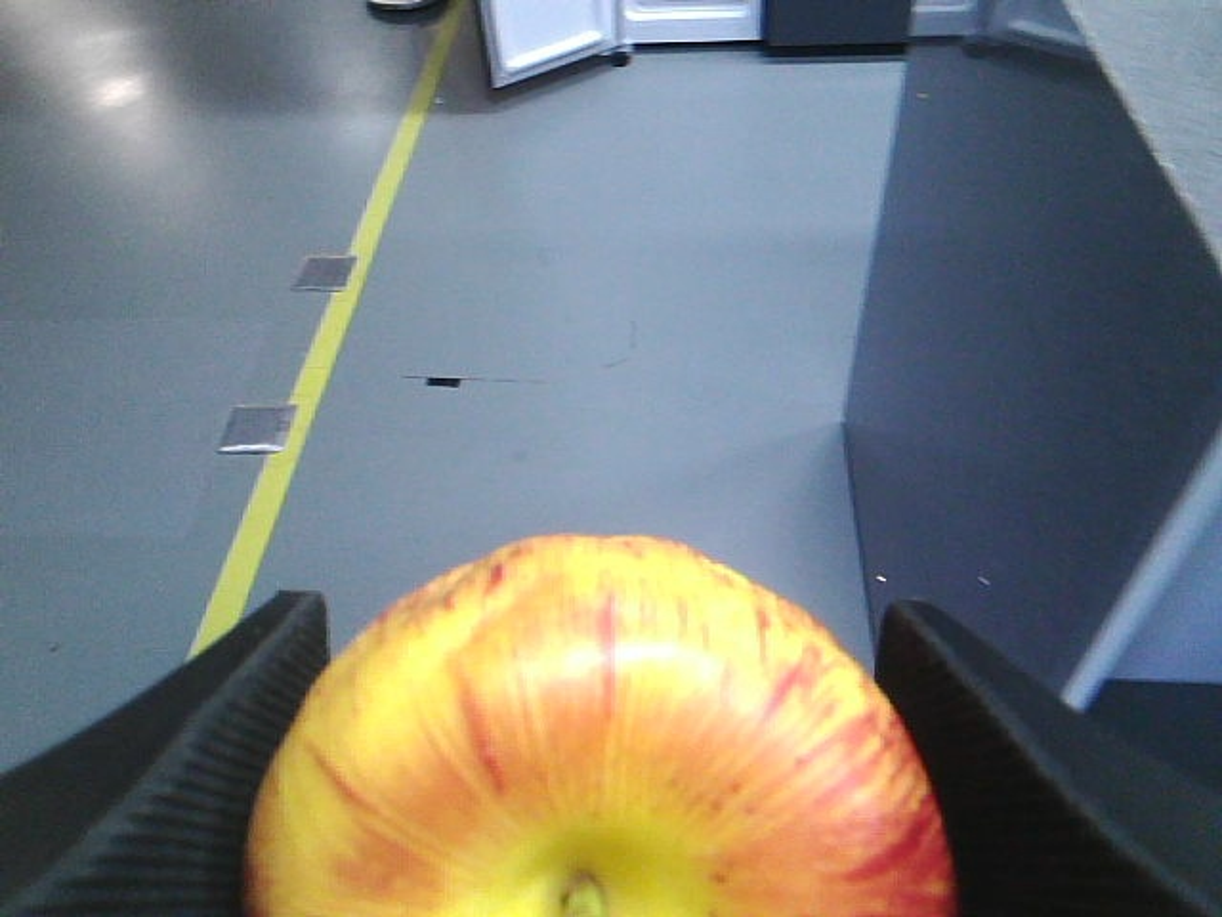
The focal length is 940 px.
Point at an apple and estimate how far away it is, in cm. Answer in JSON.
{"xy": [587, 726], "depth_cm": 8.5}
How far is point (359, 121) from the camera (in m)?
2.42
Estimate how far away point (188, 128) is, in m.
2.46
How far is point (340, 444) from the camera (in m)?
1.66
